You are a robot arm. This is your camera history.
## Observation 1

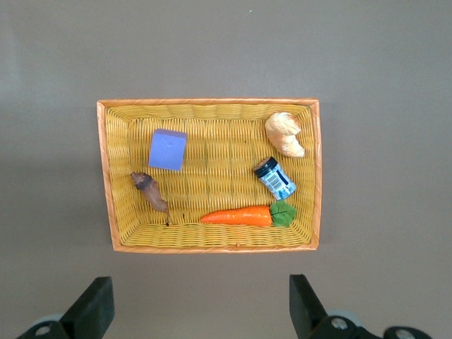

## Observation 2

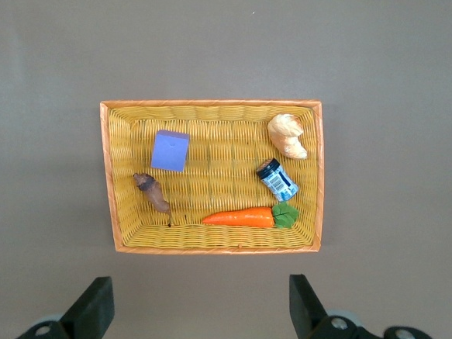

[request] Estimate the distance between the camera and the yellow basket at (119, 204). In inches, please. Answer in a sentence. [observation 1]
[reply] The z-distance from the camera to the yellow basket at (119, 204) is 22.2in.
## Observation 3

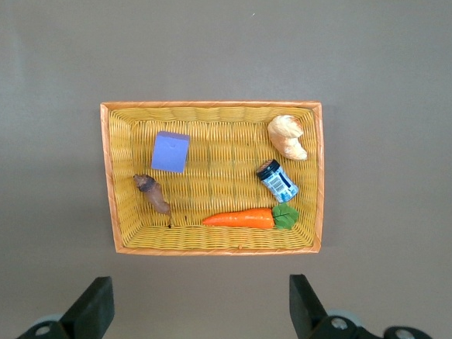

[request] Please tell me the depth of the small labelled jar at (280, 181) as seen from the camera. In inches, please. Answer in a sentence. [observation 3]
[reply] The photo places the small labelled jar at (280, 181) at a depth of 22.3in.
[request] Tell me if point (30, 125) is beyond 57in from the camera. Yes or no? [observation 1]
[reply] No
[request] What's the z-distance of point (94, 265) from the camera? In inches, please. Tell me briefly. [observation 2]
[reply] The camera is separated from point (94, 265) by 25.0in.
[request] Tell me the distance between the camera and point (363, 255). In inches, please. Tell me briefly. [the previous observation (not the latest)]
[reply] The distance from the camera to point (363, 255) is 25.2in.
